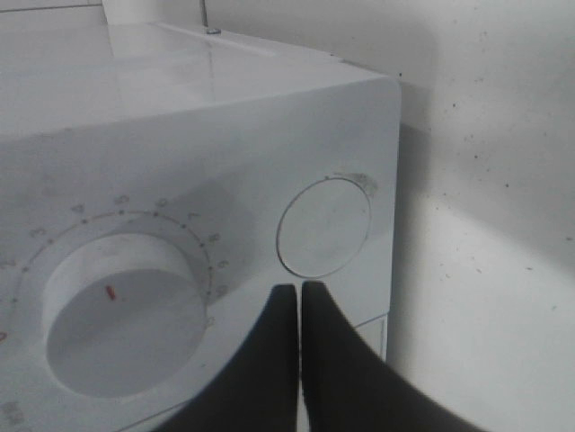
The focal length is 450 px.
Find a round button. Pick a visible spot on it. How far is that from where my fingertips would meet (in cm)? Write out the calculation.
Where the fingertips would meet: at (288, 316), depth: about 12.0 cm
Round button: at (323, 228), depth: about 14.3 cm
Forward = object depth - fingertip depth = 14.3 - 12.0 = 2.3 cm
Right of the fingertips: about 1.1 cm
Down from the fingertips: about -2.2 cm
Total distance = sqrt(forward^2 + right^2 + down^2) = sqrt(2.3^2 + 1.1^2 + (-2.2)^2) = 3.4 cm
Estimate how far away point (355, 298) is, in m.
0.162
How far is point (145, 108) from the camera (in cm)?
11.2
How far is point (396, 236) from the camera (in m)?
0.185
